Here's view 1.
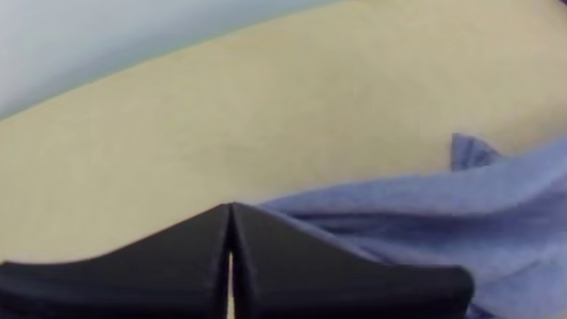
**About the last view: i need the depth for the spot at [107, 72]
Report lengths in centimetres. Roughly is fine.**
39 cm

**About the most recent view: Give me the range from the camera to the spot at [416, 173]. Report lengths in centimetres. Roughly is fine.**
31 cm

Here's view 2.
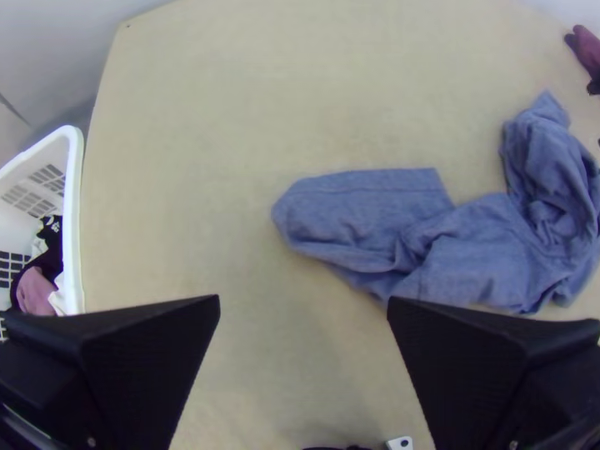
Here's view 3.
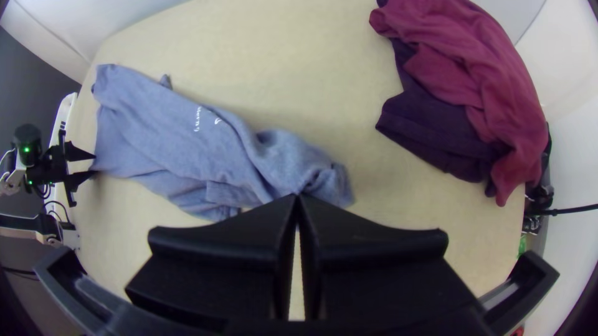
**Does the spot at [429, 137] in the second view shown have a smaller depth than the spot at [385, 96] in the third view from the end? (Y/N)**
Y

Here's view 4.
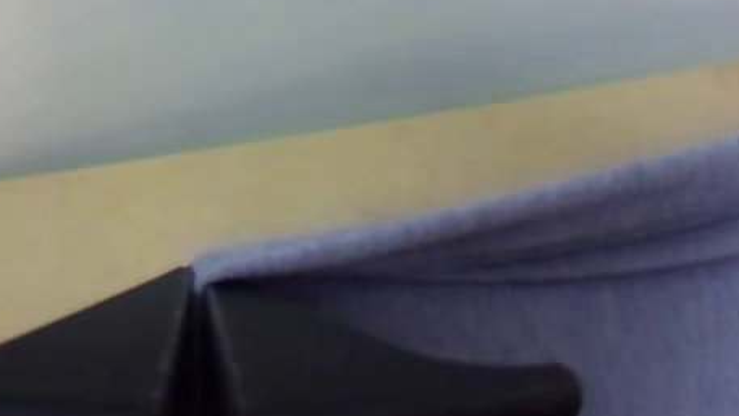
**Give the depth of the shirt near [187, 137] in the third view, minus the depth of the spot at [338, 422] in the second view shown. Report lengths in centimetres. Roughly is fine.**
4 cm

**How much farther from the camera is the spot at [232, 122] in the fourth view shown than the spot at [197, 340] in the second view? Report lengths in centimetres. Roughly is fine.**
25 cm

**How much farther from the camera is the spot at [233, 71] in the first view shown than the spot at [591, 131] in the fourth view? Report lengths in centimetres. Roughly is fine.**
5 cm

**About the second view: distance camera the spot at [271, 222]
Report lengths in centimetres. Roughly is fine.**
26 cm

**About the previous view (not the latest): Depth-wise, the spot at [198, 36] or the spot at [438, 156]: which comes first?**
the spot at [438, 156]

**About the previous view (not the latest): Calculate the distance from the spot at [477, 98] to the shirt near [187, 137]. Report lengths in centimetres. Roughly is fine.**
35 cm

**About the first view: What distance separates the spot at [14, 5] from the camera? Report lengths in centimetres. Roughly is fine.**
26 cm

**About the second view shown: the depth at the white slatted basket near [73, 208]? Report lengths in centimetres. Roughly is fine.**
26 cm

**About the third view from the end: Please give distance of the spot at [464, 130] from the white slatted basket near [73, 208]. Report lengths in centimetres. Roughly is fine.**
46 cm

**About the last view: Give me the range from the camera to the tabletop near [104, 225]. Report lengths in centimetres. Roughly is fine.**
29 cm

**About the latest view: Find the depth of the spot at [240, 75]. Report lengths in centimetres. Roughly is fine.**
31 cm

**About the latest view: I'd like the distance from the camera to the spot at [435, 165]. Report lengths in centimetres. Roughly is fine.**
31 cm

